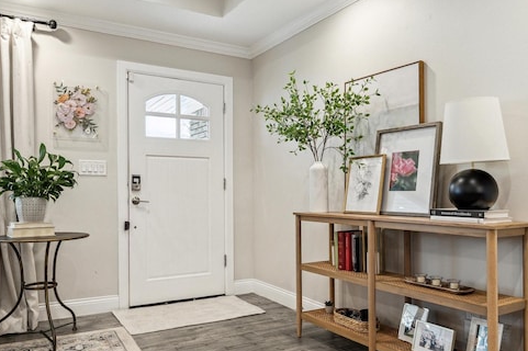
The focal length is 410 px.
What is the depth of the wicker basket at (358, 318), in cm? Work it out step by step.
Opposite edges: (333, 318), (378, 321)
Real span ≈ 29.7 cm
Span in pixels = √((378 − 333)² + (321 − 318)²) = 45 px
Distance = focal length × real span / span in pixels = 410 × 29.7 / 45 = 270.6 cm
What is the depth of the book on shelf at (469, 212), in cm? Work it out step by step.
Opposite edges: (430, 212), (508, 214)
Real span ≈ 36.6 cm
Span in pixels = √((508 − 430)² + (214 − 212)²) = 78 px
Distance = focal length × real span / span in pixels = 410 × 36.6 / 78 = 192.4 cm
